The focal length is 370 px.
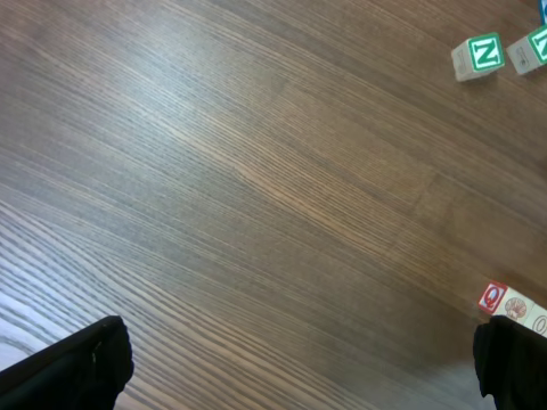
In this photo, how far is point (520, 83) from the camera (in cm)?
33.5

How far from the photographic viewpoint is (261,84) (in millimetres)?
338

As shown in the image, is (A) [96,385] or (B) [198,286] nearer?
(A) [96,385]

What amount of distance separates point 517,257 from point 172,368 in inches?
13.58

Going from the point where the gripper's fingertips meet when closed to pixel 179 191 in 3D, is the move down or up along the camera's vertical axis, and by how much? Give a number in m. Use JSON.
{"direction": "up", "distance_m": 0.046}

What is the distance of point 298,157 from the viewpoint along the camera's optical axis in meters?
0.339

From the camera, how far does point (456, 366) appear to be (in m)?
0.344

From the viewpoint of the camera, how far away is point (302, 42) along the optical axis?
0.337 m

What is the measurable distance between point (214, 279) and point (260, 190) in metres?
0.091

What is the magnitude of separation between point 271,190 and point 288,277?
8.1 centimetres

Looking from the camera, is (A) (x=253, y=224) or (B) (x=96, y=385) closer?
(B) (x=96, y=385)

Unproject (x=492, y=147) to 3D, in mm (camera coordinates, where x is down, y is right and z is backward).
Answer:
(-56, 211, -337)

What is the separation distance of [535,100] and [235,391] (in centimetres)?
39.9

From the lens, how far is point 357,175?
0.339 metres

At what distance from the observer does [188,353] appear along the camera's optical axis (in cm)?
34.6

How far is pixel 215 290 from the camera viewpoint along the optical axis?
0.344 m

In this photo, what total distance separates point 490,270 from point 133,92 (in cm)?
37.2

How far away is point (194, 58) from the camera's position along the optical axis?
13.31 inches

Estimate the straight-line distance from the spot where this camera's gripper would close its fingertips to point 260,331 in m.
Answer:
0.264

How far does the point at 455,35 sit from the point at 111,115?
325 millimetres

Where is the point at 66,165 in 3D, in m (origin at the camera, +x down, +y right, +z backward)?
(-0.035, -0.181, -0.342)

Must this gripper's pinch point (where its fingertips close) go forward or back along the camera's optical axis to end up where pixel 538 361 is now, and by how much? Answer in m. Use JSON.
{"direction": "back", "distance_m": 0.025}

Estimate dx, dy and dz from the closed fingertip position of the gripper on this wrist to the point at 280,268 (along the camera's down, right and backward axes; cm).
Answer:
(2.4, -0.1, -24.8)

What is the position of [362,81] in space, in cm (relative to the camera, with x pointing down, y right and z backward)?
(-11.5, 8.3, -33.7)

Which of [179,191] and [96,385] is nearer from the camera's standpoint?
[96,385]
